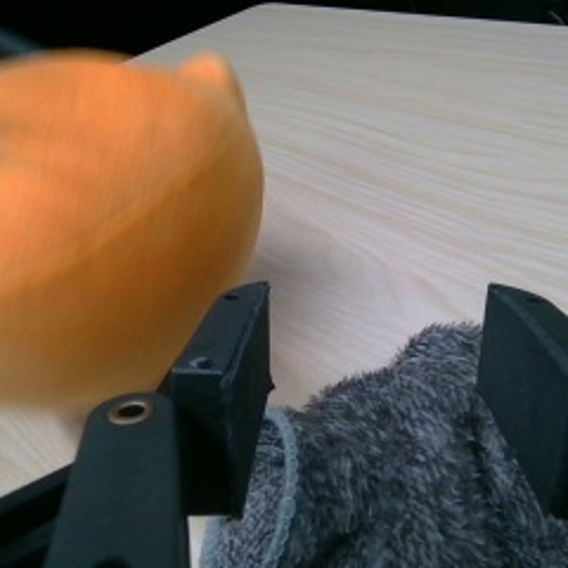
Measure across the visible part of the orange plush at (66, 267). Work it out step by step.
Actual size ≈ 11.9 cm
Edge pixels: (60, 413), (75, 51)
Apparent size = √((75 − 60)² + (413 − 51)²) = 362 px
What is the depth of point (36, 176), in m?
0.142
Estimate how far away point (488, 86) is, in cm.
39.5
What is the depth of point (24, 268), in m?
0.138
